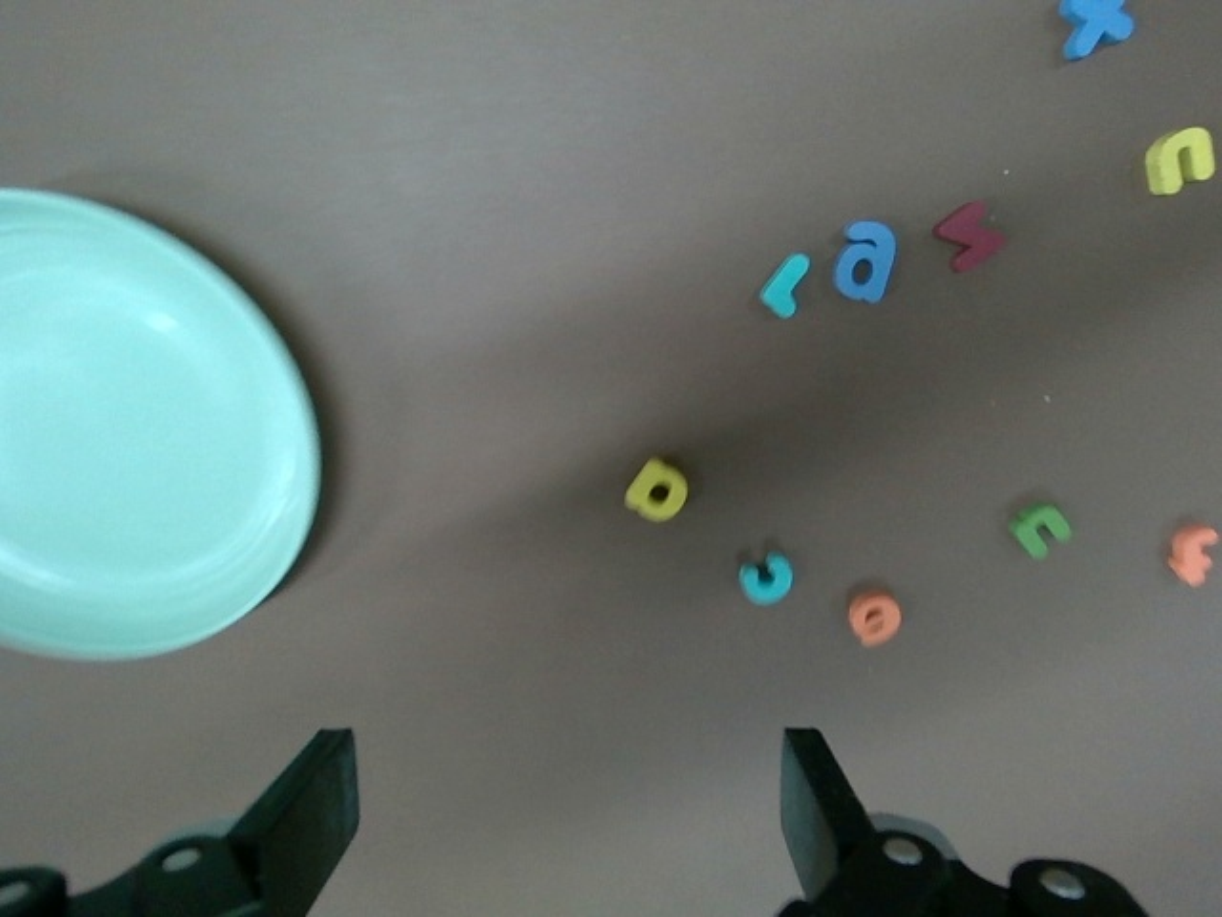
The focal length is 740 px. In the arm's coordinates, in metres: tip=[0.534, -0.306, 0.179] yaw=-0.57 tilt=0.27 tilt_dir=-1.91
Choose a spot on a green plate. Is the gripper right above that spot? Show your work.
Green plate: pixel (159, 430)
Going straight down, the gripper lands at: (566, 456)
Gap right in the picture ≈ -0.177 m
Gap up in the picture ≈ 0.023 m
Picture right, in the arm's axes = (cos(yaw), sin(yaw)) = (cos(-0.57), sin(-0.57)) = (0.842, -0.540)
Picture up, in the arm's axes = (-sin(yaw), cos(yaw)) = (0.540, 0.842)
Move = gap right · picture right + gap up · picture up = -0.177 · (0.842, -0.540) + 0.023 · (0.540, 0.842) = (-0.137, 0.115) m
New position = tip + move = (0.534, -0.306) + (-0.137, 0.115) = (0.397, -0.191) m
Distance to move = √((-0.137)² + 0.115²) = 0.179 m
Lined up (within 0.02 m)? 0.179 ≥ 0.02, so no
